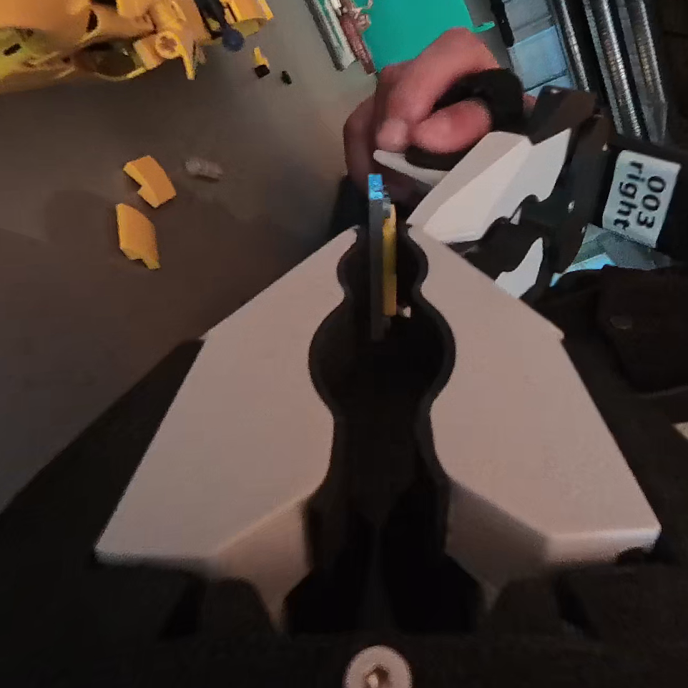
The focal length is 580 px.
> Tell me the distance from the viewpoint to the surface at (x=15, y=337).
The camera is 13.5 centimetres from the surface at (x=15, y=337).
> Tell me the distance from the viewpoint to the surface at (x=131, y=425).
The camera is 8.4 centimetres from the surface at (x=131, y=425).
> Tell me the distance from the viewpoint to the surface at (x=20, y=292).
The camera is 14.1 centimetres from the surface at (x=20, y=292).
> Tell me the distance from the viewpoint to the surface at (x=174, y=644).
The camera is 5.7 centimetres from the surface at (x=174, y=644).
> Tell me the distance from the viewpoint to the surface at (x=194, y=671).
The camera is 5.5 centimetres from the surface at (x=194, y=671).
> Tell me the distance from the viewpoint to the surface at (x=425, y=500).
The camera is 30.2 centimetres from the surface at (x=425, y=500).
